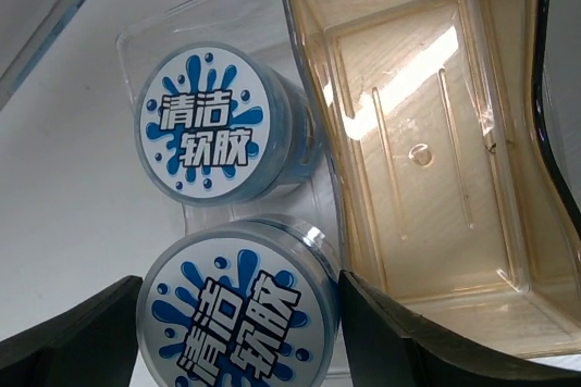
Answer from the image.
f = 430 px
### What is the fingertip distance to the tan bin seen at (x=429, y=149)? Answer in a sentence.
The gap between the jaw tips and the tan bin seen at (x=429, y=149) is about 12.6 centimeters.

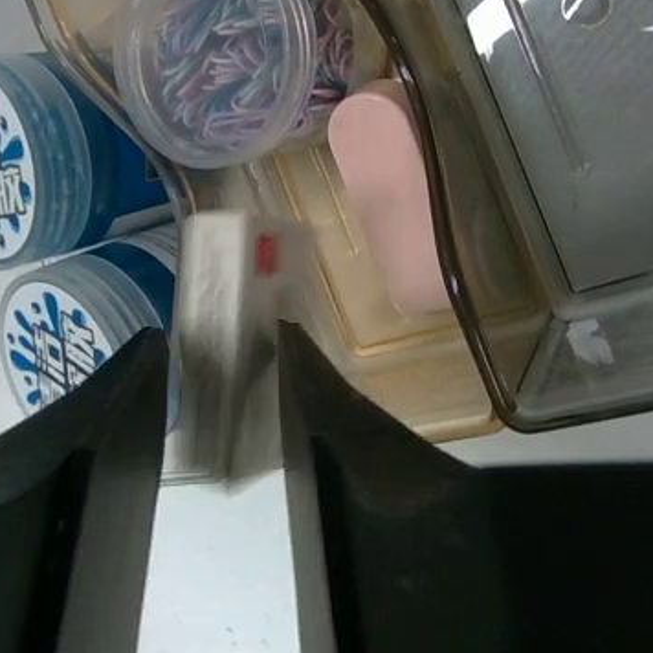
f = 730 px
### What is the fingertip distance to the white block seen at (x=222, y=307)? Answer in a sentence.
The gap between the jaw tips and the white block seen at (x=222, y=307) is about 1.3 centimeters.

